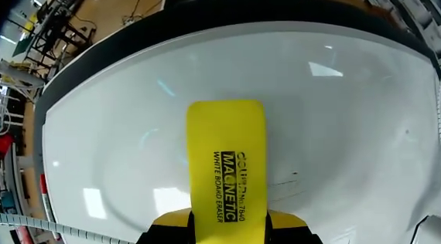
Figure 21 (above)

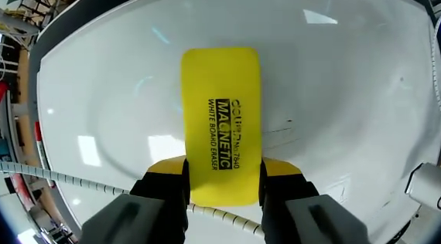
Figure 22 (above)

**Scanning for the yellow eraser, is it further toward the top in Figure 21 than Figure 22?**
no

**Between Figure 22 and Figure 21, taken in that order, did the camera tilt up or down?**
up

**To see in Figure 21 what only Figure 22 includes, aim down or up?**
down

